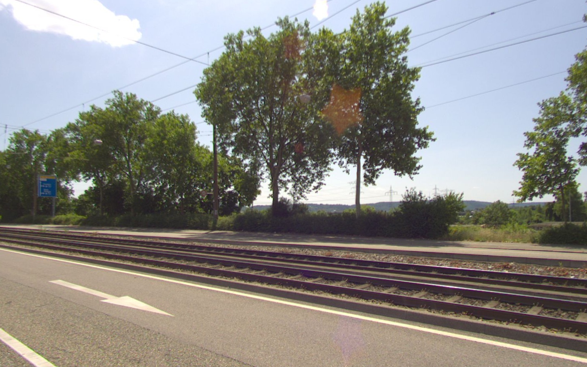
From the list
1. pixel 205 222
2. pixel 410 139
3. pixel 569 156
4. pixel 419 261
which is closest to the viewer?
pixel 419 261

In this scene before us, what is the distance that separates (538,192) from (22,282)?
2430 centimetres

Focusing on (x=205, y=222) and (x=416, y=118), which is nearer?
(x=416, y=118)

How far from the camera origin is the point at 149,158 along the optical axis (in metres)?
44.2

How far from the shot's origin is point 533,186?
2178 cm

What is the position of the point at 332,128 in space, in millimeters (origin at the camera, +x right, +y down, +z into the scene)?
(2527, -3464, 26567)

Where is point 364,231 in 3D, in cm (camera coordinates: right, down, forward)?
(509, 337, 2882)

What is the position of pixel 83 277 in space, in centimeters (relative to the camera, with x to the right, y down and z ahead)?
(-496, 215, 950)

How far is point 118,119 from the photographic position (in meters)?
49.3

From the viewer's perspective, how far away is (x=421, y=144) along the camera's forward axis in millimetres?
30009

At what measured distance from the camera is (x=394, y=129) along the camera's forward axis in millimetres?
28832

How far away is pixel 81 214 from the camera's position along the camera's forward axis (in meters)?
74.6

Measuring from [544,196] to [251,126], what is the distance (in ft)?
87.1

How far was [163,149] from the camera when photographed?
149ft

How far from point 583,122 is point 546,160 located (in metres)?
2.61

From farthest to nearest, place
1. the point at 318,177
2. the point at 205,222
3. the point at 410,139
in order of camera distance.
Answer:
the point at 205,222 → the point at 318,177 → the point at 410,139

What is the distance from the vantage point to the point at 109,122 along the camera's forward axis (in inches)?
1845

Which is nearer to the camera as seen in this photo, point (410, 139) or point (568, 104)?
point (568, 104)

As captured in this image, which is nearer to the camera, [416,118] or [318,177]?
[416,118]

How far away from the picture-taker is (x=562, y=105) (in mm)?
22666

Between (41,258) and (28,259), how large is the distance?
382mm

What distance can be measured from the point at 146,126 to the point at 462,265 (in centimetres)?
4065

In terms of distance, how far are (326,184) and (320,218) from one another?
150 inches
